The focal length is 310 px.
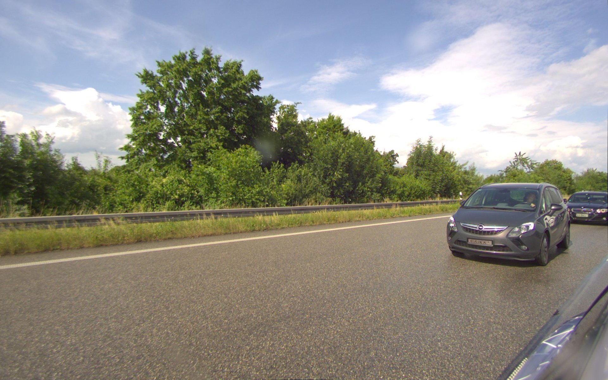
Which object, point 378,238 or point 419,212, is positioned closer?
point 378,238

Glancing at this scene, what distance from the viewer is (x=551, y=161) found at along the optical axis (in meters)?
68.6

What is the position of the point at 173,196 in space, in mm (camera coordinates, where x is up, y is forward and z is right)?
(-419, 13045, -5237)

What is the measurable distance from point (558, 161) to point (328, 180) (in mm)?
72982

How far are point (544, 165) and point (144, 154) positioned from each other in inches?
3128

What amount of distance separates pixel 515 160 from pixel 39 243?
7269 cm

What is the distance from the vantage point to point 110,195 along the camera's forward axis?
532 inches

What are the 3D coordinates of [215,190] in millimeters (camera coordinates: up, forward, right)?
(-160, 14320, -3859)

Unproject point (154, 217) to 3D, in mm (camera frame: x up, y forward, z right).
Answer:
(-923, 9616, -4456)

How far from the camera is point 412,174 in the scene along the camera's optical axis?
2476 centimetres

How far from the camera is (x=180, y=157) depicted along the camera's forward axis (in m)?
19.0

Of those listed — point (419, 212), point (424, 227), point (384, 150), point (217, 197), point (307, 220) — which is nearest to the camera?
point (424, 227)

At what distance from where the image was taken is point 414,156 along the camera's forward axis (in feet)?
93.0

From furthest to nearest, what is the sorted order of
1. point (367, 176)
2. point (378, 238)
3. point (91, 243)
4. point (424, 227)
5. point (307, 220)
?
point (367, 176)
point (307, 220)
point (424, 227)
point (378, 238)
point (91, 243)

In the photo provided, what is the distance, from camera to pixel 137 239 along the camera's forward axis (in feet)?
28.5

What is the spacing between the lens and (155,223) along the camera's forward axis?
9894 millimetres

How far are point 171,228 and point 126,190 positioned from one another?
423 cm

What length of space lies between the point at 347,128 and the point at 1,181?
24531 mm

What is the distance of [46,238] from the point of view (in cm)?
746

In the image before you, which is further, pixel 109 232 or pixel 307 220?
pixel 307 220

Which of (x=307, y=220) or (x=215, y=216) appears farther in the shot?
(x=307, y=220)

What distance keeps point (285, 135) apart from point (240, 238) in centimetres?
1538

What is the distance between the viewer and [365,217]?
49.8 feet
